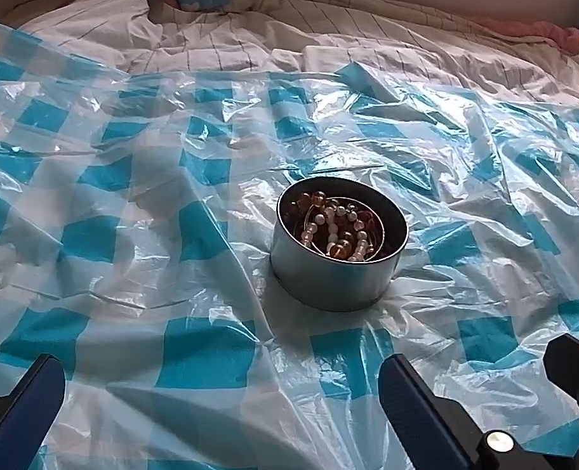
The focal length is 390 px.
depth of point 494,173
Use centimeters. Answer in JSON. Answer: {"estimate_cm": 40.7}
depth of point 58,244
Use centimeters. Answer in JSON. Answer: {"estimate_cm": 28.0}
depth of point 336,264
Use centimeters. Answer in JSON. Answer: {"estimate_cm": 24.9}
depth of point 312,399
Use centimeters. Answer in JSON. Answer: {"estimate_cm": 20.6}
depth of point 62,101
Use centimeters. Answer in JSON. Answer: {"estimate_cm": 44.2}
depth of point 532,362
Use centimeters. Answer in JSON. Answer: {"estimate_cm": 23.4}
